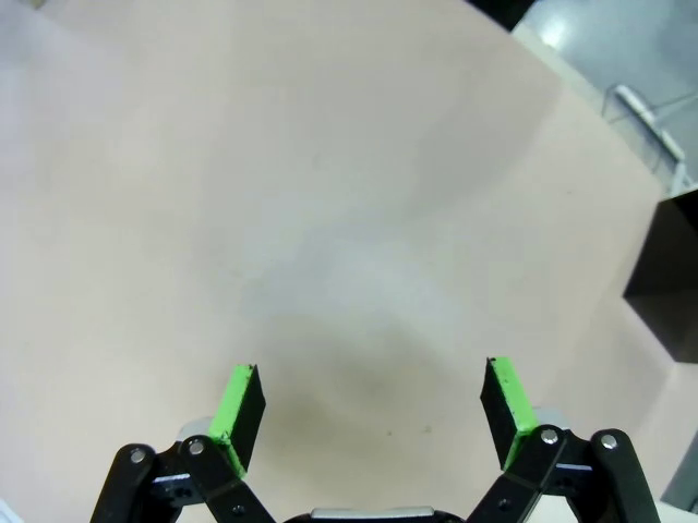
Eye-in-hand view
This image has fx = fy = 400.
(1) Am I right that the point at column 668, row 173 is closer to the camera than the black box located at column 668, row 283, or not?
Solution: No
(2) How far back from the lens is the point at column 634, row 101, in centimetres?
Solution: 122.3 cm
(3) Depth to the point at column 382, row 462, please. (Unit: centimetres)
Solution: 24.6 cm
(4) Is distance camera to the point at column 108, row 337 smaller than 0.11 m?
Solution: No
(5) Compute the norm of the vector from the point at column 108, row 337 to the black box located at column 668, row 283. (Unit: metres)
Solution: 0.406 m
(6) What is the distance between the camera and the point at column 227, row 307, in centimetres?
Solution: 24.4 cm
